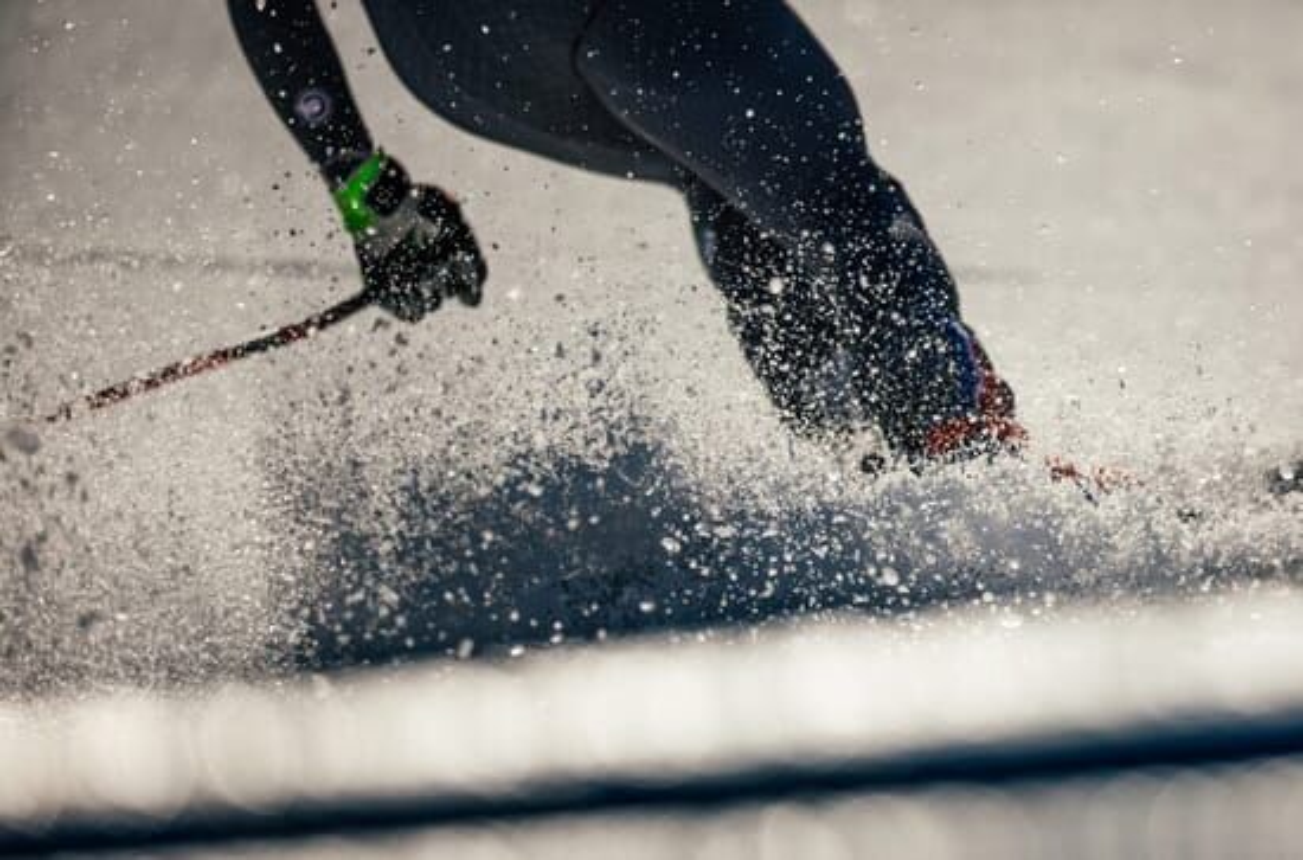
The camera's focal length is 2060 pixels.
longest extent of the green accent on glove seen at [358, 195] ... 0.09 meters
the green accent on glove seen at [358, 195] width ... 0.05 meters
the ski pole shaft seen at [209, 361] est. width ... 0.02 meters
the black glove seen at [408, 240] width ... 0.13 meters
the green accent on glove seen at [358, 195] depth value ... 2.21 meters
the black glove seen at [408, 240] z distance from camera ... 2.23 meters
